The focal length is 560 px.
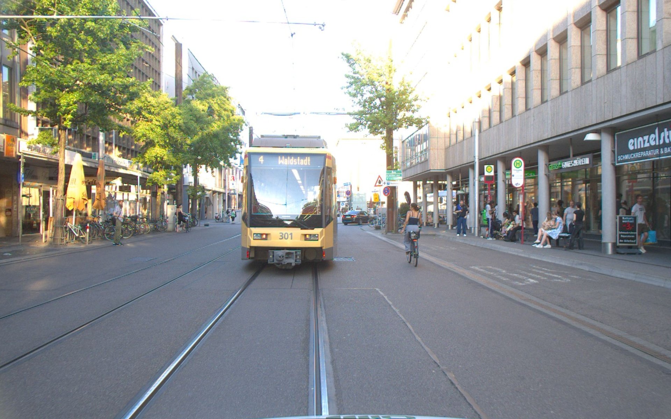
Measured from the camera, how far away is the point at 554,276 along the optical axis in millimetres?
13089

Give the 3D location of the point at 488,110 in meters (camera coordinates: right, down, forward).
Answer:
(7.75, -4.80, 29.72)

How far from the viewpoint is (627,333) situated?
296 inches

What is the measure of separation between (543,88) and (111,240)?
784 inches

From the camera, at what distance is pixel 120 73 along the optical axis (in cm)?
2206

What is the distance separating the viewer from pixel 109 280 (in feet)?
41.7

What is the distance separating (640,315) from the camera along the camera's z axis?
842 cm

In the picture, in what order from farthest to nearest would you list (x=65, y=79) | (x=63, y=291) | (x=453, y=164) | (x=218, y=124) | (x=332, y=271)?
(x=218, y=124), (x=453, y=164), (x=65, y=79), (x=332, y=271), (x=63, y=291)

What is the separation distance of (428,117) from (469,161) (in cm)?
454

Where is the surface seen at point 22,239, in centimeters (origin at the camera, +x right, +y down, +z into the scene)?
(-1443, 143, 2557)

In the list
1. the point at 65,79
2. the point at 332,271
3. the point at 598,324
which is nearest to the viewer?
the point at 598,324

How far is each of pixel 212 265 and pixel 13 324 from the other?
832cm

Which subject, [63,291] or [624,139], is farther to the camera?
[624,139]

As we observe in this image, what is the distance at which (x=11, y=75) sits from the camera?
85.6ft

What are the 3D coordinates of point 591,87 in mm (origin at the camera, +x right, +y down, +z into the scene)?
(8066, -3652, 18189)

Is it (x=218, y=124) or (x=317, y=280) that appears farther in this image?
(x=218, y=124)

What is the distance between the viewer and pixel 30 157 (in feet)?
73.0

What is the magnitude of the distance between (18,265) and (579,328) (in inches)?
557

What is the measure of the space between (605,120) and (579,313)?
10.5m

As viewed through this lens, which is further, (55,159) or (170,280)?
(55,159)

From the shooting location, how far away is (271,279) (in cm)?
1268

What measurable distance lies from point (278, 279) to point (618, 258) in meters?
9.63

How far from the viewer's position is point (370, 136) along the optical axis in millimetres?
36331
